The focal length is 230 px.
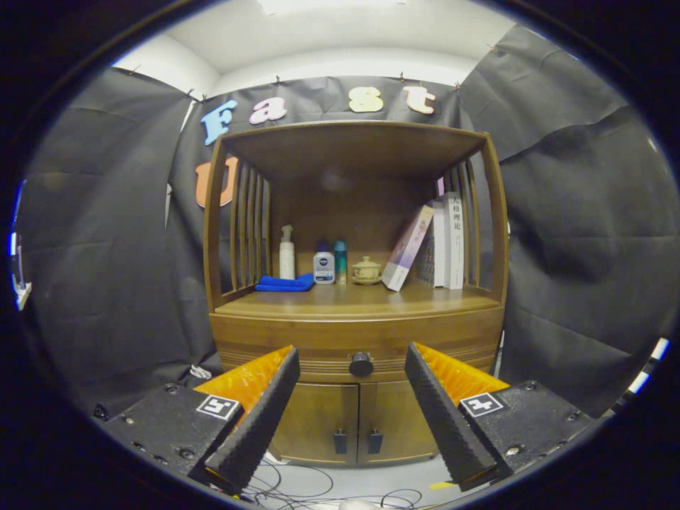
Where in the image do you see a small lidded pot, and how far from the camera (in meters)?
(366, 270), 0.610 meters

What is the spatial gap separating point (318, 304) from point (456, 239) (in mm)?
354

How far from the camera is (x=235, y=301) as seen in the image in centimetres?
43.2

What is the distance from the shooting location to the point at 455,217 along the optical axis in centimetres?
48.7

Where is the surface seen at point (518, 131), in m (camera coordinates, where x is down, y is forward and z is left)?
(-0.672, 0.634, -0.815)

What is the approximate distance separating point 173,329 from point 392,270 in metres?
1.21

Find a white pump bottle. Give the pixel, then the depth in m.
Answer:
(287, 253), 0.654 m

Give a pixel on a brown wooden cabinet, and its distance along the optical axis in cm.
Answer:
[357, 333], 33.8 cm

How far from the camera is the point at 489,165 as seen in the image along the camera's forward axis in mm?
358

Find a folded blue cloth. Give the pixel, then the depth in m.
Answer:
[284,283], 0.555 m

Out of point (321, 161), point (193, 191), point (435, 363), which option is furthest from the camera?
point (193, 191)

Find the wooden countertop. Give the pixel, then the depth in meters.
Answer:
(353, 301), 0.449 meters

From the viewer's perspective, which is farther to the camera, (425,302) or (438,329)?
(425,302)

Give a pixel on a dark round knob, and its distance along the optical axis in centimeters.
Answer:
[360,364], 30.0 centimeters

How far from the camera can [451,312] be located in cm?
34.2

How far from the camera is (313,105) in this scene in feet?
3.52

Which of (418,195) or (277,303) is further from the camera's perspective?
(418,195)

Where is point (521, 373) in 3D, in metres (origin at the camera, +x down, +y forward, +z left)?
(0.582, 0.588, -0.764)

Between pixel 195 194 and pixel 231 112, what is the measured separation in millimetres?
650

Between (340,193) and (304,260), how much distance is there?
261mm

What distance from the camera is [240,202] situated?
0.50 m

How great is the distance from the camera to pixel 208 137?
3.276 feet

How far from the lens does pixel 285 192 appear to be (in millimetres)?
691
